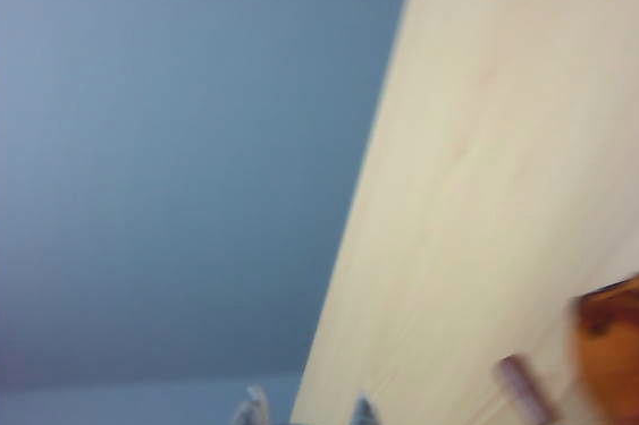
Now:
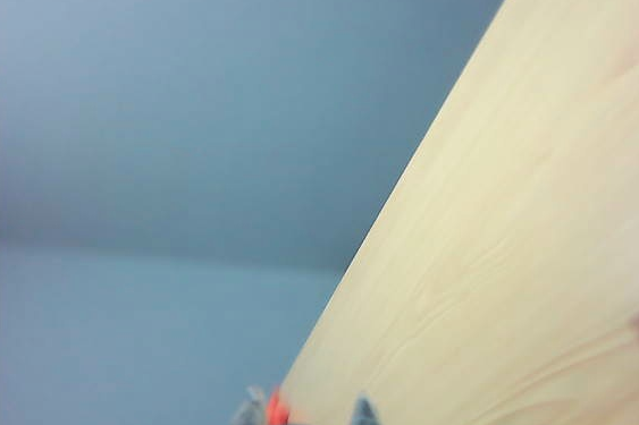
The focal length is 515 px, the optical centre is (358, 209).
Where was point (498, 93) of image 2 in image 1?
[389, 183]
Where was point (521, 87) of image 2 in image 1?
[403, 175]
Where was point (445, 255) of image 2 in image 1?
[373, 340]
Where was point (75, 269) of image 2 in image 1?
[55, 413]
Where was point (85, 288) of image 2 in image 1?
out of view
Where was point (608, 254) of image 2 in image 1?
[480, 316]
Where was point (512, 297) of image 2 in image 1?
[424, 371]
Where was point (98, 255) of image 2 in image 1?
[78, 395]
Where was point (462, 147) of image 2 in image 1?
[372, 235]
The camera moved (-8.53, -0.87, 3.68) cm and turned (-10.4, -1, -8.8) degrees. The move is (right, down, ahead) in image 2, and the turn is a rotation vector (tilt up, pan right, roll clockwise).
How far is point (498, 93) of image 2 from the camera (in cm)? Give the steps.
Match in image 1: (389, 183)
Lens distortion: small
Corrected for the turn = (389, 183) rotated by (10.4, 1, 8.8) degrees = (410, 94)
Shift in x = 410 − 498 = -88 px
Pixels from centre = 410 − 358 = 52 px
Depth = (focal length × move right − pixels from centre × move ahead) / shift = (515 × (-8.53) − 52 × 3.68) / (-88) = (-4392.95 − 191.36) / (-88) = -4584.31 / (-88) = 52.1 cm
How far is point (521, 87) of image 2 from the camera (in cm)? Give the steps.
Match in image 1: (403, 175)
Lens distortion: small
Corrected for the turn = (403, 175) rotated by (10.4, 1, 8.8) degrees = (426, 87)
Shift in x = 426 − 521 = -95 px
Pixels from centre = 426 − 358 = 68 px
Depth = (focal length × move right − pixels from centre × move ahead) / shift = (515 × (-8.53) − 68 × 3.68) / (-95) = (-4392.95 − 250.24) / (-95) = -4643.19 / (-95) = 48.9 cm
